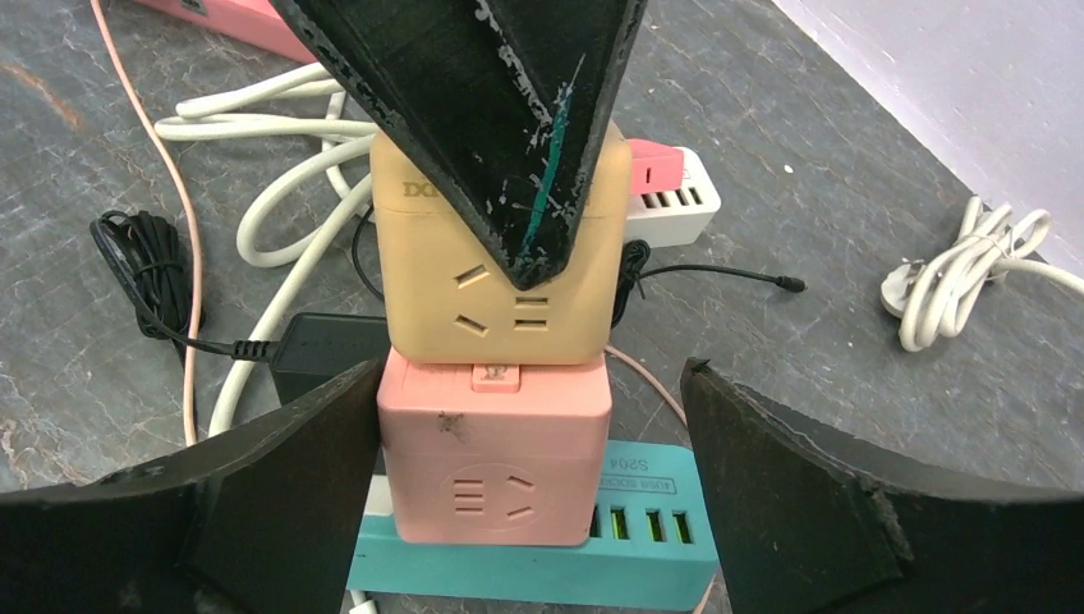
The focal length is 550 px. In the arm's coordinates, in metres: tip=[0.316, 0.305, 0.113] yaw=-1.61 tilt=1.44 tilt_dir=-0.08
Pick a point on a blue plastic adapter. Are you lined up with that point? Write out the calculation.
Blue plastic adapter: pixel (644, 563)
Spot straight below the gripper: (533, 370)
Error right in the image ≈ 0.049 m
Error up in the image ≈ -0.041 m
Image right, in the arm's axes = (cos(yaw), sin(yaw)) = (cos(-1.61), sin(-1.61)) = (-0.039, -0.999)
Image up, in the arm's axes = (-sin(yaw), cos(yaw)) = (0.999, -0.039)
Move = error right × image right + error up × image up = 0.049 × (-0.039, -0.999) + (-0.041) × (0.999, -0.039) = (-0.043, -0.047) m
Target = tip + move = (0.316, 0.305) + (-0.043, -0.047) = (0.273, 0.258) m
Distance to move = √((-0.043)² + (-0.047)²) = 0.064 m
Lined up (within 0.02 m)? 0.064 ≥ 0.02, so no
